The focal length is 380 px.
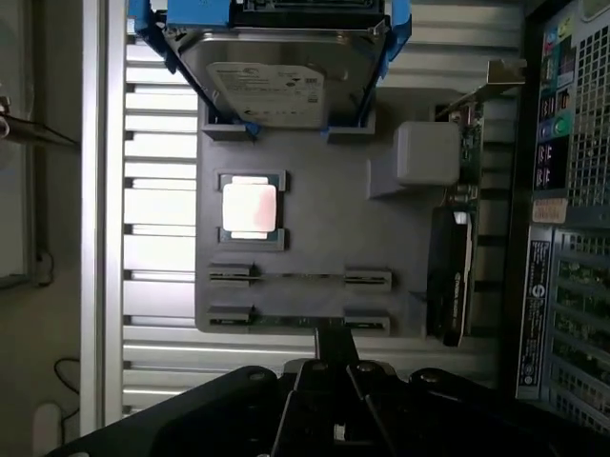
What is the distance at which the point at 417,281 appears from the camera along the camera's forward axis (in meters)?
0.310

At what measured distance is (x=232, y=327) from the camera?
298mm

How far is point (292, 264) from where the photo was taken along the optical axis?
31.2 cm

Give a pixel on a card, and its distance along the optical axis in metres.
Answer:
(448, 277), 0.243 metres

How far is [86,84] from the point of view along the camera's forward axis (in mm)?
316

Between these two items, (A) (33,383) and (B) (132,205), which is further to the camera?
(A) (33,383)

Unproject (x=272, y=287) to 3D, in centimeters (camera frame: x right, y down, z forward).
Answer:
(-2.7, 4.5, 31.4)

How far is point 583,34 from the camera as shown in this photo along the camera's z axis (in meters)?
0.246

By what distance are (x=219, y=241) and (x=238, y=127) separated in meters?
0.092

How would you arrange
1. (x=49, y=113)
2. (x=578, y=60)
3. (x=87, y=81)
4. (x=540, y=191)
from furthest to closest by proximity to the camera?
(x=49, y=113)
(x=87, y=81)
(x=540, y=191)
(x=578, y=60)

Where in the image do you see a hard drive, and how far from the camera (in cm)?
(280, 80), 20.5 cm

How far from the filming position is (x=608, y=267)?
0.784ft

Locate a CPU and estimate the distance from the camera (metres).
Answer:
(249, 208), 0.297 metres

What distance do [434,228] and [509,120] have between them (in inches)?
4.86

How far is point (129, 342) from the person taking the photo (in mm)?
329

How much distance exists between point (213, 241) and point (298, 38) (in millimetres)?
184

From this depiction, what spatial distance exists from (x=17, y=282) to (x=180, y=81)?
1.079 metres

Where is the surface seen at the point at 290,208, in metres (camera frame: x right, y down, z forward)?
(-0.011, -0.021, 0.310)

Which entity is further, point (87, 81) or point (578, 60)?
point (87, 81)

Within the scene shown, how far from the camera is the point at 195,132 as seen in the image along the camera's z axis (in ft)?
1.043

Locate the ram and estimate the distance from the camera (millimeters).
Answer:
(287, 323), 317 millimeters

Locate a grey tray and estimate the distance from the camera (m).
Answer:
[315, 205], 0.309 m
